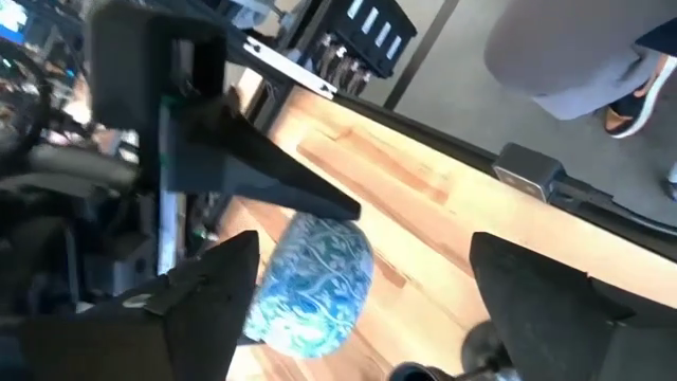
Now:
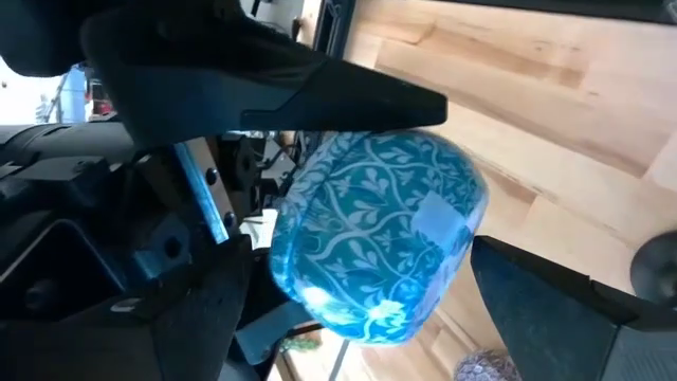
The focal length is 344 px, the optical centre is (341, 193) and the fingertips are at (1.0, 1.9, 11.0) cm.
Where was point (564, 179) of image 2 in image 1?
[426, 272]
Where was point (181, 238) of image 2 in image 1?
[147, 259]
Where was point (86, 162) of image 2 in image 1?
[96, 186]
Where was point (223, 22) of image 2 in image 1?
[231, 117]
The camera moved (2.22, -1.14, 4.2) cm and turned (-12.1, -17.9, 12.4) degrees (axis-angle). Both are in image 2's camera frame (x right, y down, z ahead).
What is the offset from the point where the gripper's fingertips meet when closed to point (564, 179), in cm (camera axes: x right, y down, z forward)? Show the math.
Match in image 1: (426, 272)
Lens distortion: small
Without the rotation = (426, 272) rotated by (12.1, 17.9, -12.4) degrees = (560, 169)
Parallax in y = 169 - 179 = -10 px
Pixels from centre = 169 - 193 = -24 px
Depth = (focal length × move down - pixels from centre × move ahead) / parallax = (344 × (-1.14) - (-24) × 4.2) / (-10) = (-392.16 - (-100.8)) / (-10) = -291.36 / (-10) = 29.1 cm
Right of the camera ≈ 19.1 cm
Down from the camera ≈ -1.2 cm
From the fingertips = (right, down, depth) - fingertips = (19.1, -1.2, 29.1) - (1.0, 1.9, 11.0) = (18.1, -3.1, 18.1) cm
Between the fingers? no
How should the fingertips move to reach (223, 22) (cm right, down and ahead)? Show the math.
Match in image 1: (231, 117)
Lens distortion: small
Without the rotation = (231, 117) rotated by (12.1, 17.9, -12.4) degrees = (317, 58)
Parallax in x = 317 - 223 = 94 px
Pixels from centre = 317 - 341 = -24 px
Depth = (focal length × move right - pixels from centre × move ahead) / parallax = (344 × 2.22 - (-24) × 4.2) / 94 = (763.68 - (-100.8)) / 94 = 864.48 / 94 = 9.2 cm
Right of the camera = (x - centre x) × depth / focal length = (223 - 341) × 9.2 / 344 = -3.2 cm
Down from the camera = (y - centre y) × depth / focal length = (22 - 193) × 9.2 / 344 = -4.6 cm
From the fingertips = (right, down, depth) - fingertips = (-3.2, -4.6, 9.2) - (1.0, 1.9, 11.0) = (-4.2, -6.5, -1.8) cm
Between the fingers? no
